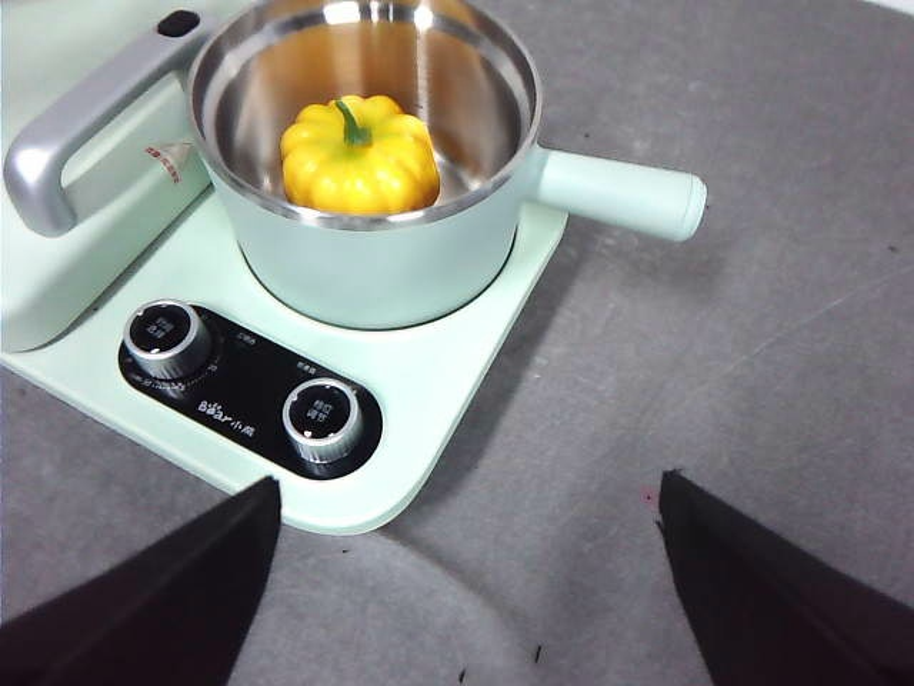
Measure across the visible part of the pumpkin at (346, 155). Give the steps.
Physical span ≈ 7.6 cm
Edge pixels: (280, 155), (433, 155)
Span in pixels = 433 - 280 = 153 px
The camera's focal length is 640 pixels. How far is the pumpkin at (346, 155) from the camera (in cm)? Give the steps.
Depth = focal length * physical span / span in pixels = 640 * 7.6 / 153 = 31.8 cm
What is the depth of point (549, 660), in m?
0.305
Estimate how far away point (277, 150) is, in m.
0.333
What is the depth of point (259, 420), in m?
0.295
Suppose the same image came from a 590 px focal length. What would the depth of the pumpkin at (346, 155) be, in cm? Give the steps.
Depth = focal length * physical span / span in pixels = 590 * 7.6 / 153 = 29.3 cm
